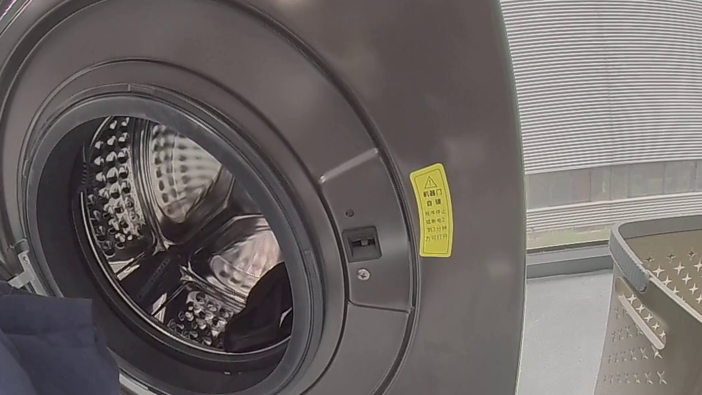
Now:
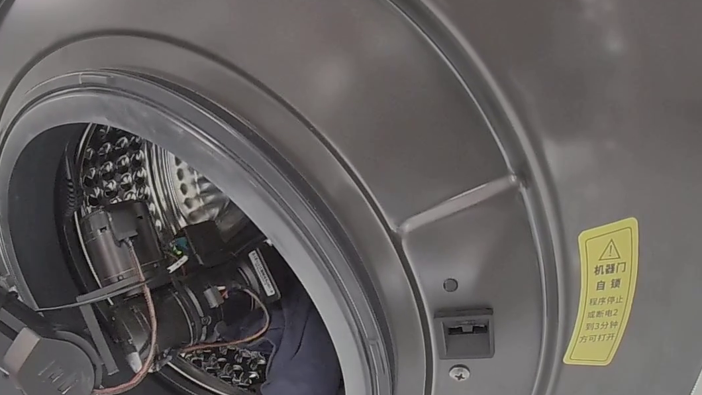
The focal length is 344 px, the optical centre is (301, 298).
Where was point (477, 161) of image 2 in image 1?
[355, 140]
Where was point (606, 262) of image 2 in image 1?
[429, 189]
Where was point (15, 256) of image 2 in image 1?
[36, 227]
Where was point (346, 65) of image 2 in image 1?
[288, 92]
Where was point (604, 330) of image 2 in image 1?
[440, 231]
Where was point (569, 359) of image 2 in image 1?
[423, 253]
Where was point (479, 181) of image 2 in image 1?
[360, 152]
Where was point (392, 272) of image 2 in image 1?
[316, 208]
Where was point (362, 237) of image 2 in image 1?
[298, 186]
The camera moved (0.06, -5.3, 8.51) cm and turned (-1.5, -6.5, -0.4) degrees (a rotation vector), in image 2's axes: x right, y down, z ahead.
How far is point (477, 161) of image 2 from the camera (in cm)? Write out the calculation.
Match in image 1: (355, 140)
Lens distortion: too large to triangulate
Estimated depth ~ 8.8 cm
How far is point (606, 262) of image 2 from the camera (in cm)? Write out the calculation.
Match in image 1: (429, 189)
Lens distortion: too large to triangulate
Estimated depth ~ 8.2 cm
